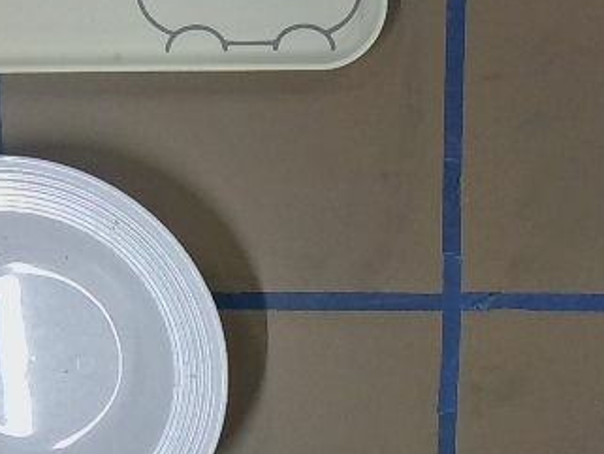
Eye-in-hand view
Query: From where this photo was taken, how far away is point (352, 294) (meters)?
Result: 0.474 m.
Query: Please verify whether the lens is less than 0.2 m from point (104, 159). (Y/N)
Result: N.
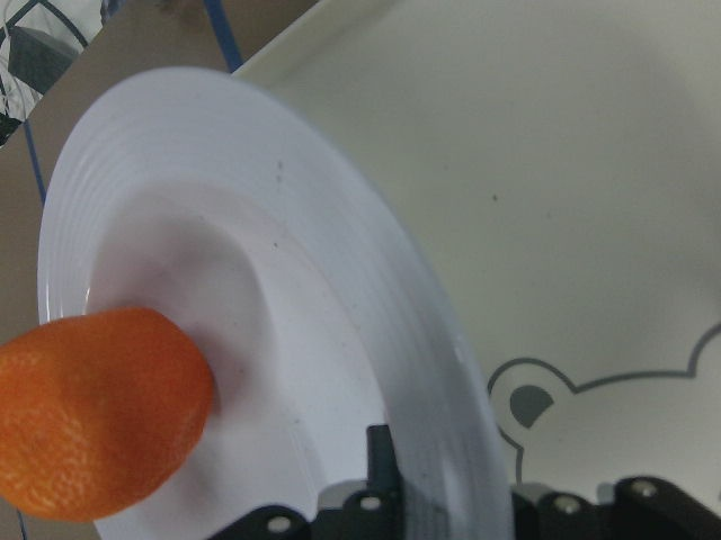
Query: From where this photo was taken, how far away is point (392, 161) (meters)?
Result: 0.208 m.
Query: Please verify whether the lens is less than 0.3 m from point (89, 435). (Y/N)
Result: Y.
